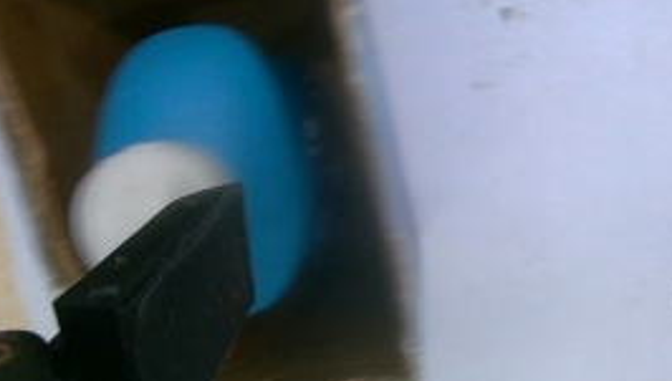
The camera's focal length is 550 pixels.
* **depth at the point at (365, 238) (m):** 0.31
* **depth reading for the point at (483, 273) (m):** 0.30
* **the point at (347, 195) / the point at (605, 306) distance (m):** 0.16
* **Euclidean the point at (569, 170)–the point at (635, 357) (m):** 0.12
